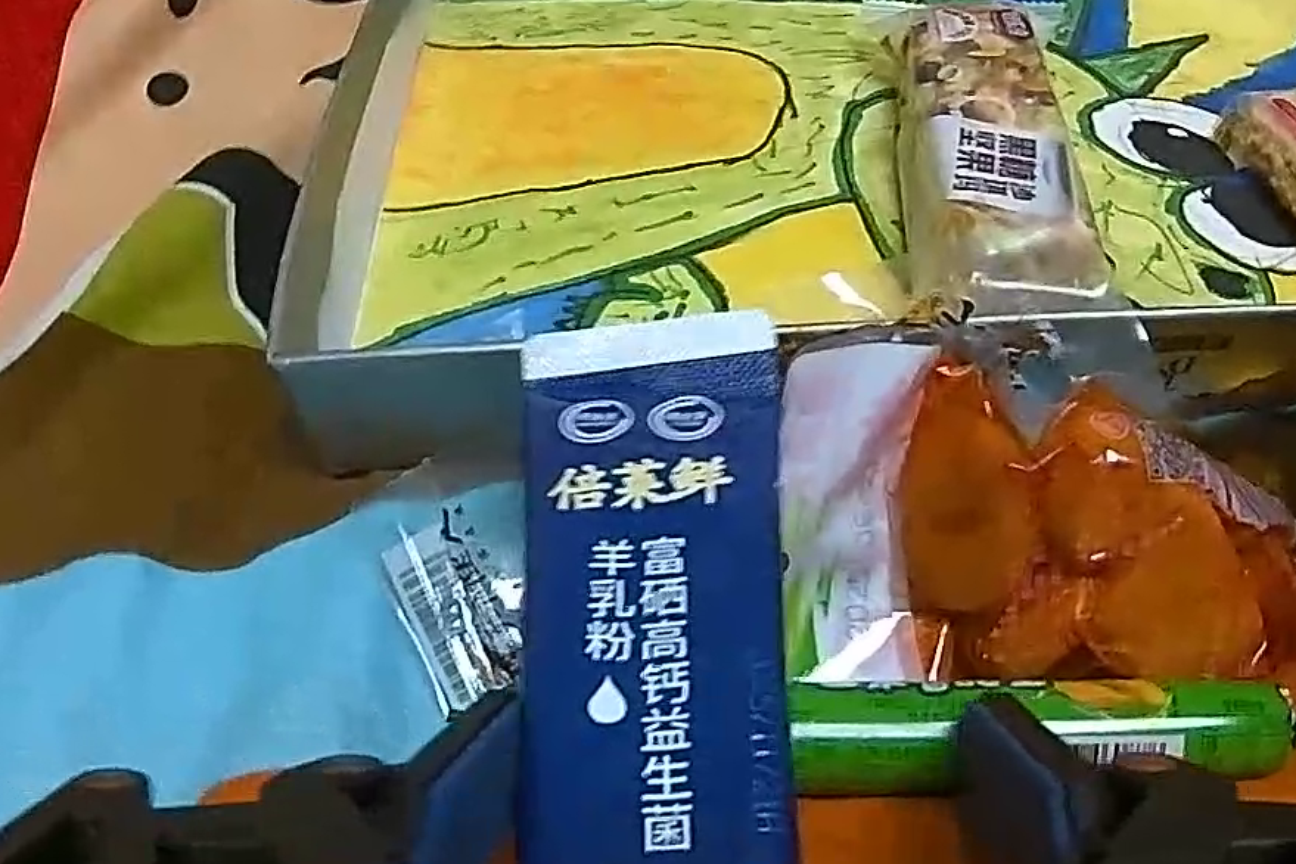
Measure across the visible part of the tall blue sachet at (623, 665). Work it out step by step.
True span ≈ 3.7 cm
Edge pixels: (522, 665), (780, 665)
Apparent span = 780 - 522 = 258 px
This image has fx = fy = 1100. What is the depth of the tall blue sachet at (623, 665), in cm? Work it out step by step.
Depth = focal length * true span / apparent span = 1100 * 3.7 / 258 = 15.8 cm
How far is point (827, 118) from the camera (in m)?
0.308
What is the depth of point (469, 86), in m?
0.315
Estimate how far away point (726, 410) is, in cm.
18.1
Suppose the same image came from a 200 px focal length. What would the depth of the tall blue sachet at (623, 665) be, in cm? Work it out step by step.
Depth = focal length * true span / apparent span = 200 * 3.7 / 258 = 2.9 cm
